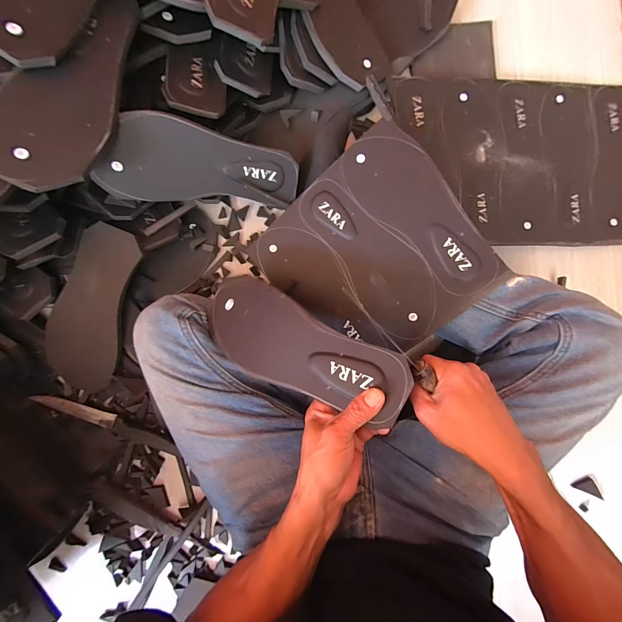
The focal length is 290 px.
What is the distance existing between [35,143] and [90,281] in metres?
0.171

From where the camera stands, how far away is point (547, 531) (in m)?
0.238

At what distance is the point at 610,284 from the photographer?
49.8cm

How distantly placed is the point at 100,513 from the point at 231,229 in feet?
1.713

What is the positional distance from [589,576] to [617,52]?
0.772 meters

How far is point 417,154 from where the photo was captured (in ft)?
1.239

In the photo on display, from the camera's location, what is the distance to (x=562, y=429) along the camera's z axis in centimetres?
33.3

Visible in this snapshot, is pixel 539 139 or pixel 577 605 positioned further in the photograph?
pixel 539 139

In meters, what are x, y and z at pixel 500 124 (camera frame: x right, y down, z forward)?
(0.294, -0.290, 0.457)

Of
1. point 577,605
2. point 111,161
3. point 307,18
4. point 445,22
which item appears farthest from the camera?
point 445,22

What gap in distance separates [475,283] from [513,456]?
8.12 inches

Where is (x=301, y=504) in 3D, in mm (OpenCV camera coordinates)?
(-8, 172, 262)

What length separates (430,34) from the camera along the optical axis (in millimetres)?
461

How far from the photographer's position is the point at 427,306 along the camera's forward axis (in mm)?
389

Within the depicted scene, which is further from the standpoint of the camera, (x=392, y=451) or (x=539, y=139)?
(x=539, y=139)

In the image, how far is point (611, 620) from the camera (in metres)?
0.220

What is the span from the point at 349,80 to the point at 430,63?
0.163 m

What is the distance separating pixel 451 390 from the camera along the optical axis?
0.270 meters

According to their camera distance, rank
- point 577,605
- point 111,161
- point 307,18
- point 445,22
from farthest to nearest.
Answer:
point 445,22
point 307,18
point 111,161
point 577,605

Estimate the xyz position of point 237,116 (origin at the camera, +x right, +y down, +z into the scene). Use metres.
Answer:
(-0.110, -0.293, 0.443)

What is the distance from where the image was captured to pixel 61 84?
313 mm

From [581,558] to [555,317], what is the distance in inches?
8.90

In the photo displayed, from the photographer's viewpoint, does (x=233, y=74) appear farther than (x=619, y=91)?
No
